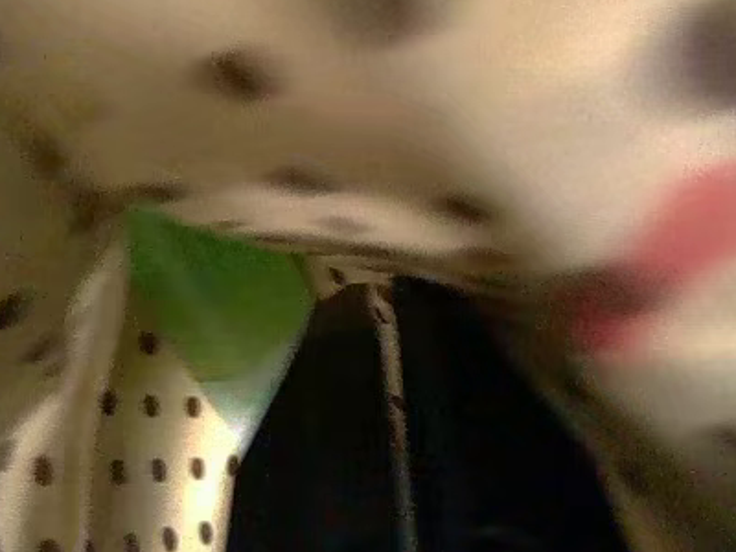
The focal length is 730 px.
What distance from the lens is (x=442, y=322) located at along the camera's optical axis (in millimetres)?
73

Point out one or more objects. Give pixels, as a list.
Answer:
- light green marker (216, 293)

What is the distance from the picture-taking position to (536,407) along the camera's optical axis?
2.68 inches

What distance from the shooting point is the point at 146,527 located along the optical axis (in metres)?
0.109

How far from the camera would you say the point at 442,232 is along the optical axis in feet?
0.224

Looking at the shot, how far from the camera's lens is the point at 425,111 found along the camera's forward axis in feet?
0.199

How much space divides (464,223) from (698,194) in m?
0.019

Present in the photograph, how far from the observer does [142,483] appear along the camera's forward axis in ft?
0.362

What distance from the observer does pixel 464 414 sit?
0.215 ft

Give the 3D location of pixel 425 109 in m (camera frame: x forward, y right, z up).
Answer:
(0.061, 0.005, 0.014)

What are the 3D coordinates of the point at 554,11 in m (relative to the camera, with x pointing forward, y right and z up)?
(0.053, 0.014, 0.019)

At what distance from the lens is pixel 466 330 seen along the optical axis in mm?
72
